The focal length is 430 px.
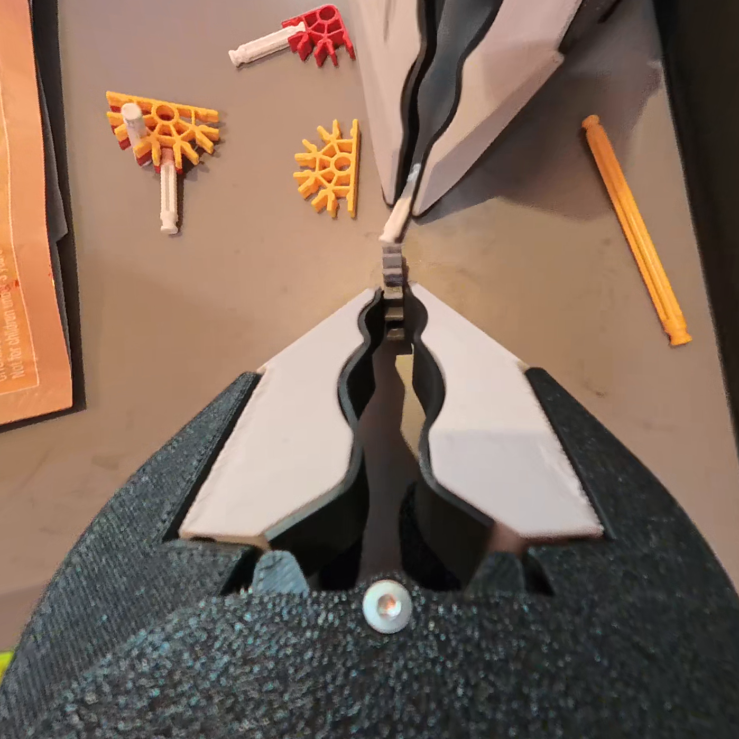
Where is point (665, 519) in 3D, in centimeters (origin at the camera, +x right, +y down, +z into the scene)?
(4.6, 2.3, 6.4)

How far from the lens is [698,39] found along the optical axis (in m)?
0.13

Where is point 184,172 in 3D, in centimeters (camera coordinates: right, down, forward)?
(-7.4, -8.1, 17.1)

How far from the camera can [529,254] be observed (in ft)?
0.48

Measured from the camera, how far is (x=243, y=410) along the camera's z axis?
8.7 centimetres

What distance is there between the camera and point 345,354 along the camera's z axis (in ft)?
0.33

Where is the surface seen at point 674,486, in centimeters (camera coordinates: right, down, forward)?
(9.7, 3.6, 13.2)

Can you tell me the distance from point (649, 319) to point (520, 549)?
113 millimetres

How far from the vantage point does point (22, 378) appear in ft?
0.54

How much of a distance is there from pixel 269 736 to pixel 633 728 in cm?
3.6

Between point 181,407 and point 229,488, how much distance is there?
99mm

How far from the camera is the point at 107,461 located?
0.16 metres

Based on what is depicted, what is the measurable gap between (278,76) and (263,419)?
15.7 centimetres

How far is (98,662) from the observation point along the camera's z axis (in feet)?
0.18

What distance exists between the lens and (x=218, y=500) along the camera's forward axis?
2.82 inches

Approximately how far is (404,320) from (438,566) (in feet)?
0.26

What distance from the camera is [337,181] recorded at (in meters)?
0.16

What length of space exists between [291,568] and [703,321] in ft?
0.49
